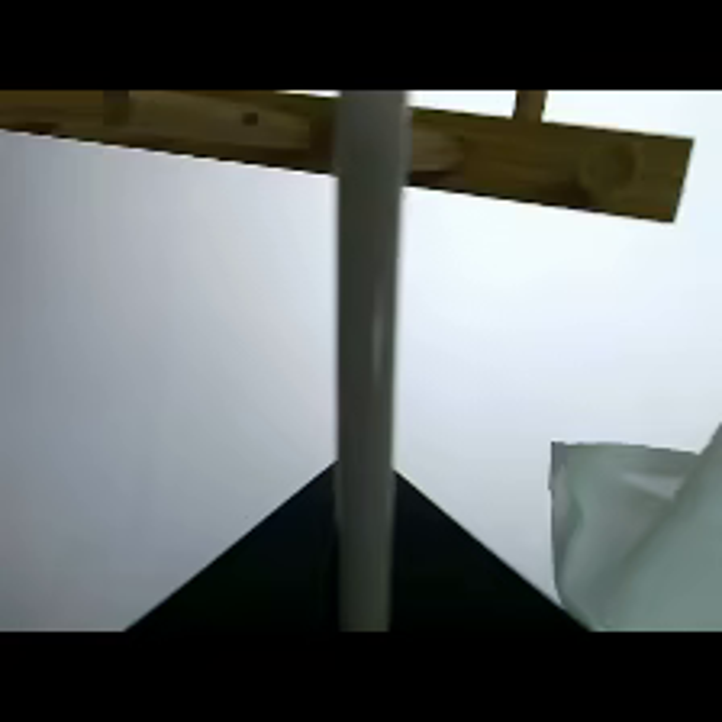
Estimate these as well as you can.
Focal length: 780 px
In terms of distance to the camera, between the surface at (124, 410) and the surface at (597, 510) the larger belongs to the surface at (124, 410).
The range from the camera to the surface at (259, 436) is 25.3 cm.
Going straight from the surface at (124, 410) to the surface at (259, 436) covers 5.2 cm.
